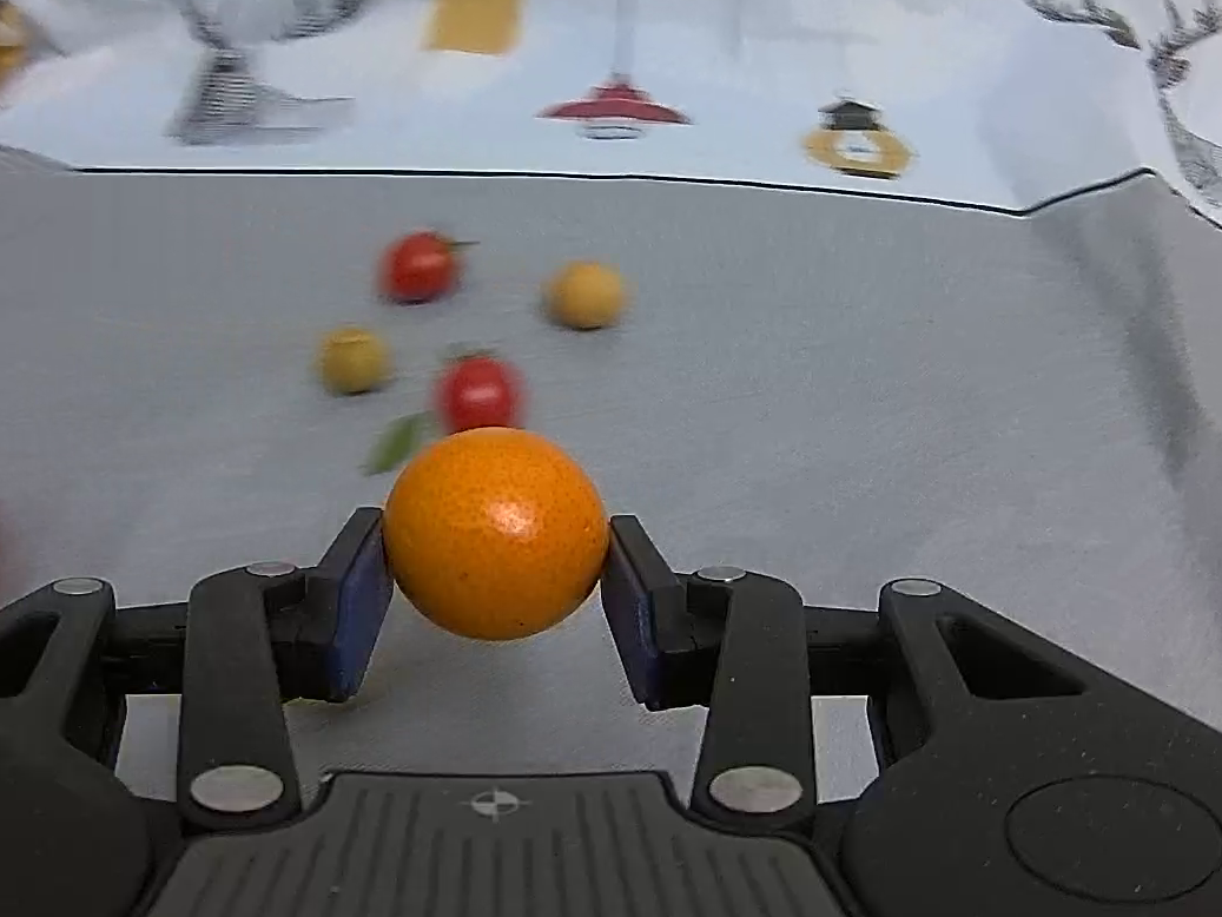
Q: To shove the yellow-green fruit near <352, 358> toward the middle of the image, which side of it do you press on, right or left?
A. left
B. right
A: A
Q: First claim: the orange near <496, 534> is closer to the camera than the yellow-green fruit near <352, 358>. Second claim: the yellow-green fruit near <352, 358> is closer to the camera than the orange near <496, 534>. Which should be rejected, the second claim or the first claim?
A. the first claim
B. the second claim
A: B
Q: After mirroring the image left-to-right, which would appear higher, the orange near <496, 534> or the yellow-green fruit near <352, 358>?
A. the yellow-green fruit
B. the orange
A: A
